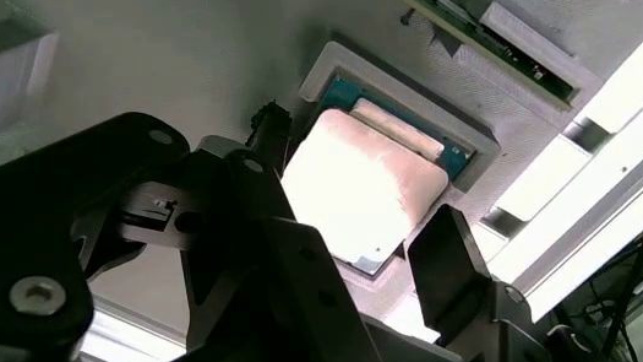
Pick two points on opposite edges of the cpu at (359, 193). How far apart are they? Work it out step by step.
Real size ≈ 4.3 cm
Opposite edges: (296, 150), (413, 229)
Size in the image = sqrt((413 - 296)^2 + (229 - 150)^2) = 141 px
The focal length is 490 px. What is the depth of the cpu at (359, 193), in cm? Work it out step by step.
Distance from the camera = focal length * real size / size in the image = 490 * 4.3 / 141 = 14.9 cm
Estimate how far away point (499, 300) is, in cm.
11.4
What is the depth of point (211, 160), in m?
0.12
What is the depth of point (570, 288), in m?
0.18
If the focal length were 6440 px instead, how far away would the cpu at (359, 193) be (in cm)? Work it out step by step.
Distance from the camera = focal length * real size / size in the image = 6440 * 4.3 / 141 = 196.4 cm
